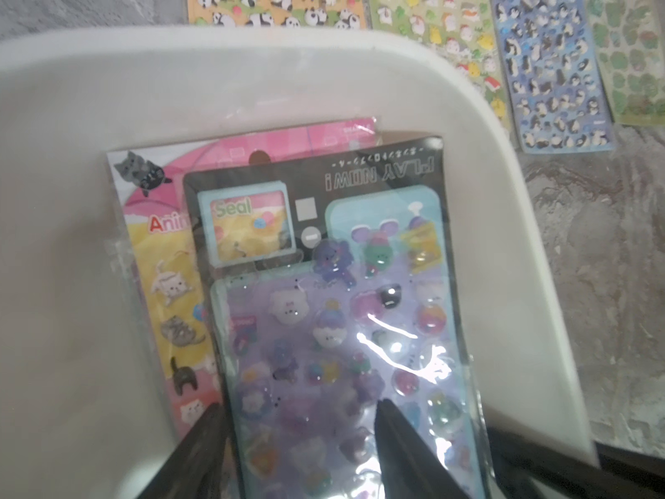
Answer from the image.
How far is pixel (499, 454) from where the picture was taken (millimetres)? Approx. 108 millimetres.
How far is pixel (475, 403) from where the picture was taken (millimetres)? Approx. 107 millimetres.
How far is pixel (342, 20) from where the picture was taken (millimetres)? Approx. 155 millimetres.
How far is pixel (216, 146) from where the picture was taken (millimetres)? Approx. 85 millimetres.
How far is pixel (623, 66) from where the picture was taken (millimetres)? Approx. 250 millimetres.
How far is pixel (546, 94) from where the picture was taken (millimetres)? Approx. 216 millimetres.
